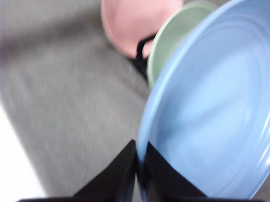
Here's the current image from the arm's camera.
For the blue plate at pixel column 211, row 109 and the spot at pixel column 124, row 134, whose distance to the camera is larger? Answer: The more distant is the spot at pixel column 124, row 134.
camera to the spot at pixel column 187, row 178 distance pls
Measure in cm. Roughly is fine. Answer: It's about 18 cm away.
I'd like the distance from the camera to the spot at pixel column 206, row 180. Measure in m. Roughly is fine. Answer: 0.20 m or so.
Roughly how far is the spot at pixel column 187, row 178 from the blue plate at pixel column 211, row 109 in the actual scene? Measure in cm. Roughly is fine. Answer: Approximately 7 cm.
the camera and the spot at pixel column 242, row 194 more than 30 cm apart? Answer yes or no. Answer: no
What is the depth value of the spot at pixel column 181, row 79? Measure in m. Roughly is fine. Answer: Estimated at 0.15 m.
